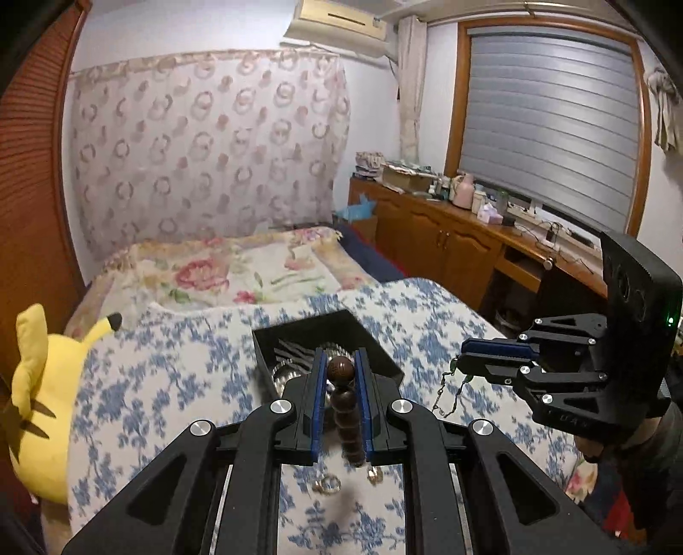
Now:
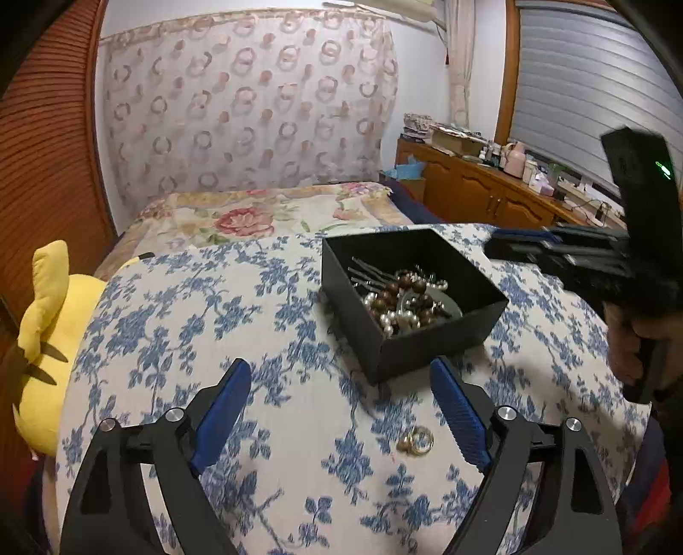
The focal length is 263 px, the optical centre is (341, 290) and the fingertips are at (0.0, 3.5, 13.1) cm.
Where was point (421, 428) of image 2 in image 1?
[331, 475]
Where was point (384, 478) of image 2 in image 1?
[304, 509]
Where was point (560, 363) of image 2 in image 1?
[472, 412]
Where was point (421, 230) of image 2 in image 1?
[337, 311]
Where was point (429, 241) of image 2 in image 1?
[344, 322]
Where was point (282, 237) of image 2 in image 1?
[227, 315]
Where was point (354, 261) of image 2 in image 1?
[279, 342]
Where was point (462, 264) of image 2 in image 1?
[369, 341]
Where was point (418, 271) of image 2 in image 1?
[335, 347]
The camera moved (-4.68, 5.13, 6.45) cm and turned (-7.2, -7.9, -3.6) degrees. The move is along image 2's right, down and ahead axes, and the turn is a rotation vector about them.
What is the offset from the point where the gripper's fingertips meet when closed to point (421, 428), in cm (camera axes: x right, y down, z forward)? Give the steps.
In image 1: (331, 475)
Lens distortion: too large to triangulate
Depth ≈ 16.3 cm
Right of the camera ≈ 5.7 cm
Down from the camera ≈ 9.8 cm
From the fingertips = (right, down, depth) − fingertips = (5.7, 9.8, 16.3) − (0.0, 3.5, 13.1) = (5.7, 6.3, 3.2) cm
Between the fingers? no
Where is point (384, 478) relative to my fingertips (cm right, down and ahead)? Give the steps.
In image 1: (304, 509)
Lens distortion: too large to triangulate
Depth ≈ 13.5 cm
Right of the camera ≈ 2.8 cm
Down from the camera ≈ 12.0 cm
From the fingertips = (right, down, depth) − fingertips = (2.8, 12.0, 13.5) − (0.0, 3.5, 13.1) = (2.8, 8.5, 0.4) cm
Between the fingers? no
